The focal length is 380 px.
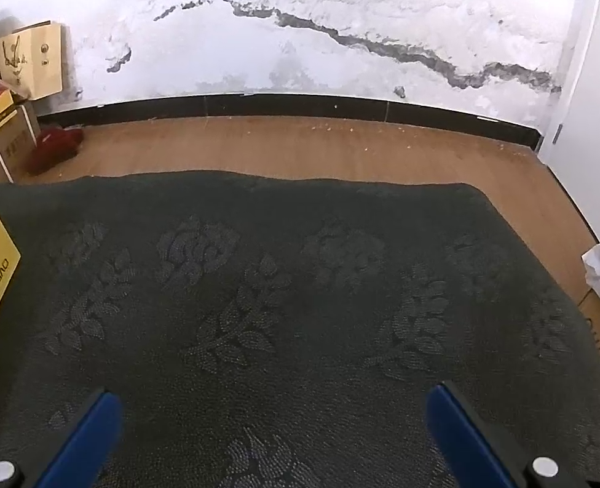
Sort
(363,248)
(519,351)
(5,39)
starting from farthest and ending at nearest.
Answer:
(5,39) → (363,248) → (519,351)

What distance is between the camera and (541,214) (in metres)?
1.258

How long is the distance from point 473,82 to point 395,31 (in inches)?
16.61

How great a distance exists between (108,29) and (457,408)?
1.756m

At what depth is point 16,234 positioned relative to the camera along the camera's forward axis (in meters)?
0.421

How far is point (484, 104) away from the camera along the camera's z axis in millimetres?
1520

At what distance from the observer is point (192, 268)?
1.278ft

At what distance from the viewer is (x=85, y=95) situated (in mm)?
1483

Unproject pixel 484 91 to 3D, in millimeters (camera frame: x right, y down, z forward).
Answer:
(844, -712, 1476)

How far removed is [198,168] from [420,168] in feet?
2.714

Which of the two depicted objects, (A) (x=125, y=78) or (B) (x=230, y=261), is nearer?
(B) (x=230, y=261)

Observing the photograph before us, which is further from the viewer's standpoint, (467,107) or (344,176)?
(467,107)

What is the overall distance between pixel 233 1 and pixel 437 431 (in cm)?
157.2

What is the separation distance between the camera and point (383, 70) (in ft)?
4.791

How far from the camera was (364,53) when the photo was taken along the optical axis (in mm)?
1415

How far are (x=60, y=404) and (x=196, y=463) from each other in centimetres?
14.2

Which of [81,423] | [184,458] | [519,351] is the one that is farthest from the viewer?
[519,351]

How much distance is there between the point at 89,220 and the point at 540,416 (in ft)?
1.864

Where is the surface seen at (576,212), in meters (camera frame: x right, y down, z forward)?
(1.196, -0.174, 1.304)

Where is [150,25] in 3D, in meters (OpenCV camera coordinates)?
(-0.594, -0.930, 1.294)

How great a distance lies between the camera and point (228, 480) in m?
0.240

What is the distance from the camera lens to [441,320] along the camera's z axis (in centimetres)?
35.6

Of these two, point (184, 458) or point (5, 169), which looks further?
point (5, 169)
